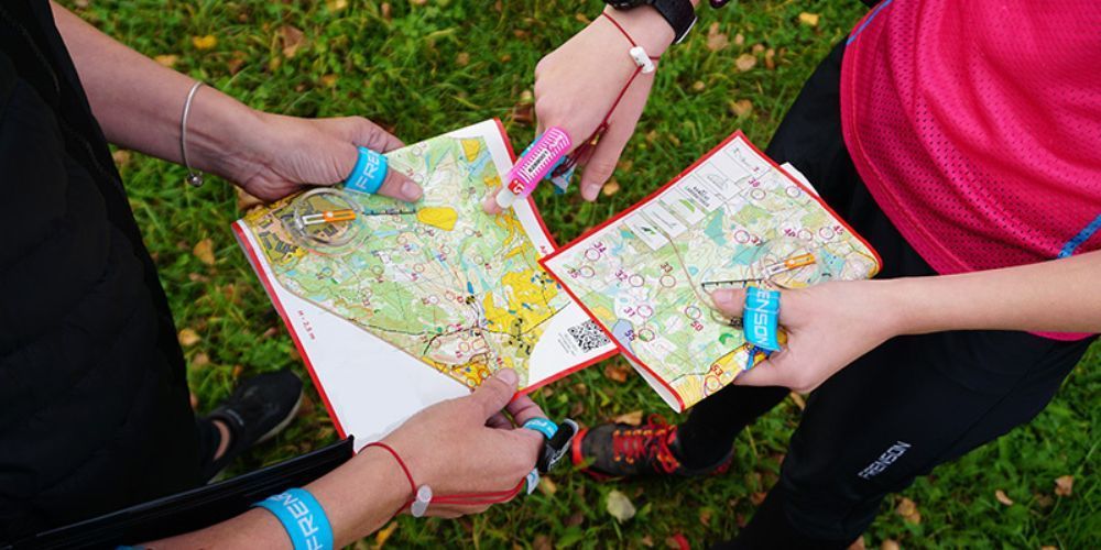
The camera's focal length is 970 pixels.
Which one's further back, the point at <29, 197> or the pink si timing stick? Reply in plain English. The pink si timing stick is further away.
Estimate the distance between the camera and the silver bracelet @ <183, 140>. Answer in centimetres. Reply in plain English. 62.4 cm from the camera.
Estimate how far from the lens the point at <559, 69> is. Answer in centimetres. Reply in plain English. 63.5 cm from the camera.
Along the viewing direction, how far away is the point at <960, 260>, in centimetres? Reply in plain English. Looks like 58.5 cm.
How far does the camera sit from the point at <1048, 158>, in centimetres? Reply in plain English. 53.1 cm.
